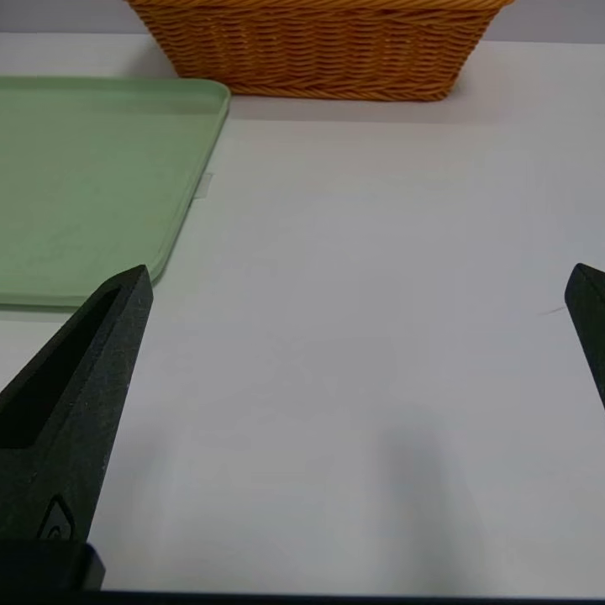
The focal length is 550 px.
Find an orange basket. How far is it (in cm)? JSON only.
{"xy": [318, 49], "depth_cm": 41.2}
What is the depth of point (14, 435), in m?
0.078
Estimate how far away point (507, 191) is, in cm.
34.8
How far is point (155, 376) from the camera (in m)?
0.236
